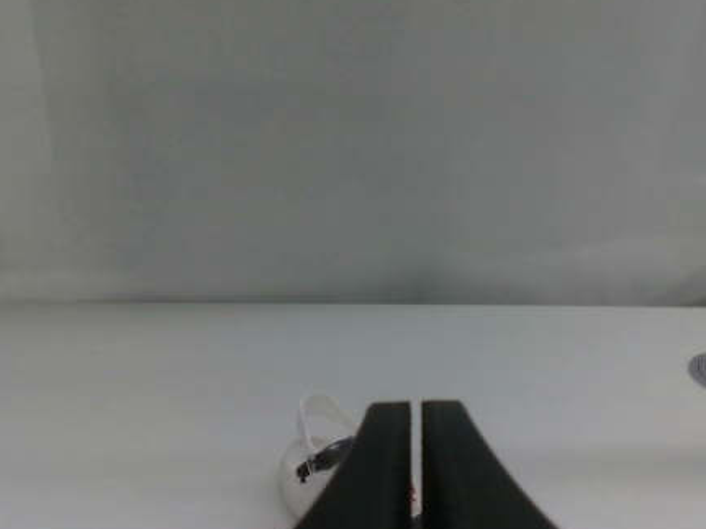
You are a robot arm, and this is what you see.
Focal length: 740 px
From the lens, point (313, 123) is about 56.4 centimeters away.
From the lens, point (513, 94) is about 55.4 centimeters away.
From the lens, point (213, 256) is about 61.1 centimeters away.
